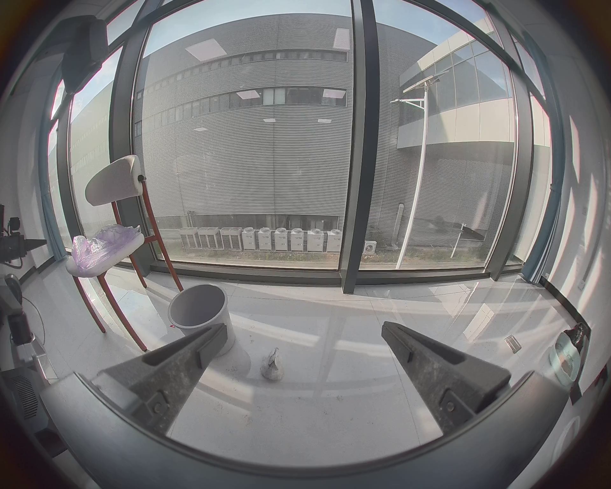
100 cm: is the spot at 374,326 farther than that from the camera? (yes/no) no
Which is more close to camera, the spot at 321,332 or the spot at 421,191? the spot at 321,332
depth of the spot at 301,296 90.0 cm
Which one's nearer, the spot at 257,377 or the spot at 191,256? the spot at 257,377
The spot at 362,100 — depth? 54.2 cm
